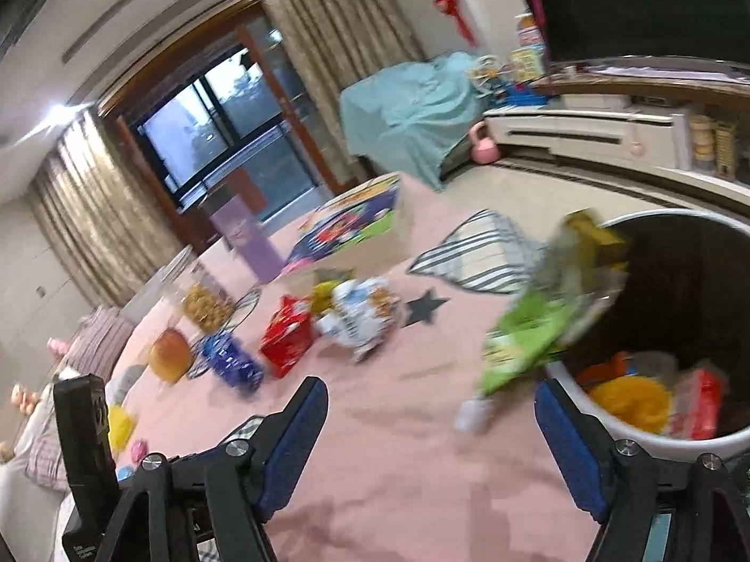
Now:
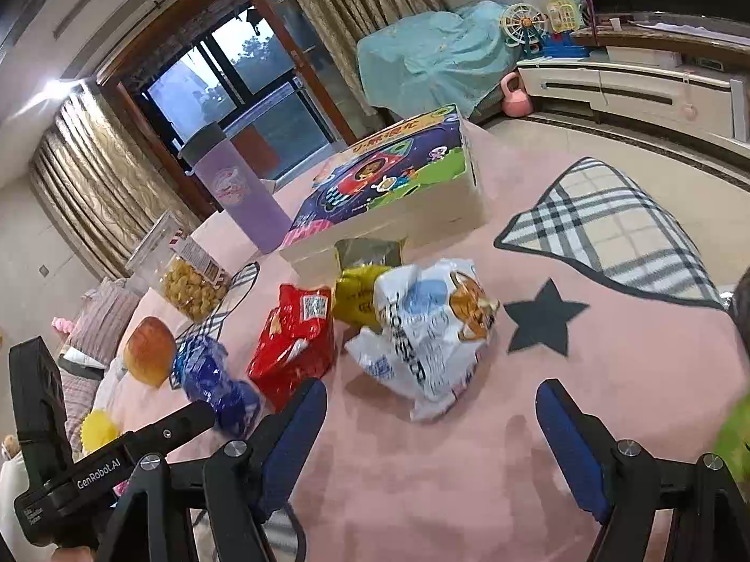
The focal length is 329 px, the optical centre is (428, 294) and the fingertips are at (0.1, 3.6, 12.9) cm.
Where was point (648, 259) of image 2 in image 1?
[490, 272]
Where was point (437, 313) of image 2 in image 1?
[362, 303]
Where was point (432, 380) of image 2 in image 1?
[358, 335]
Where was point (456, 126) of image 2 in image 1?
[396, 195]
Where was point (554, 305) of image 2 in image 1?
[432, 300]
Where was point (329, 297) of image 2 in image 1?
[311, 300]
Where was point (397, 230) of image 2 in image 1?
[350, 264]
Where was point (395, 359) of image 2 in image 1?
[341, 327]
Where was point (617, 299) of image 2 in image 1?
[465, 295]
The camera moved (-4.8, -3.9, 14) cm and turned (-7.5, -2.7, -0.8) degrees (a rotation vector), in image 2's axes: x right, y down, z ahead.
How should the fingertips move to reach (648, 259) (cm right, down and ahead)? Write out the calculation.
Same point in image 1: (490, 272)
Lens distortion: too large to triangulate
Depth ≈ 14.7 cm
Right of the camera ≈ 11.8 cm
Down from the camera ≈ -1.9 cm
From the fingertips = (right, down, depth) - fingertips = (11.8, -1.9, 14.7) - (0.1, 3.6, 12.9) = (11.7, -5.5, 1.8) cm
Between the fingers? no
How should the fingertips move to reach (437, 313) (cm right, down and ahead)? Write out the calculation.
Same point in image 1: (362, 303)
Lens distortion: small
With the camera's turn undone = (362, 303) rotated by (7.5, 2.7, 0.8) degrees = (378, 259)
Shift in x = 378 - 437 = -59 px
Pixels from centre = 378 - 428 = -50 px
Depth = (focal length * move right - pixels from centre * move ahead) / shift = (329 * (-4.8) - (-50) * 14) / (-59) = (-1579.2 - (-700)) / (-59) = -879.2 / (-59) = 14.9 cm
Right of the camera = (x - centre x) * depth / focal length = (437 - 428) * 14.9 / 329 = 0.4 cm
Down from the camera = (y - centre y) * depth / focal length = (313 - 294) * 14.9 / 329 = 0.9 cm
From the fingertips = (right, down, depth) - fingertips = (0.4, 0.9, 14.9) - (0.1, 3.6, 12.9) = (0.3, -2.7, 2.0) cm
Between the fingers? no
